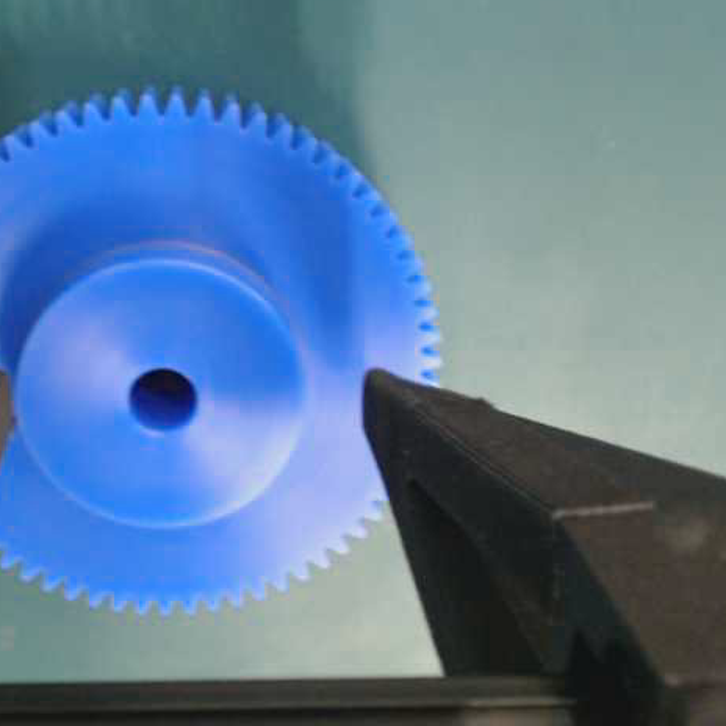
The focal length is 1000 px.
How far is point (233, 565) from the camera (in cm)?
19.2
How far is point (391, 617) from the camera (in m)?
0.219
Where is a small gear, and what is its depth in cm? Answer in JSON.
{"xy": [185, 280], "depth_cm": 16.8}
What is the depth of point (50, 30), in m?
0.177
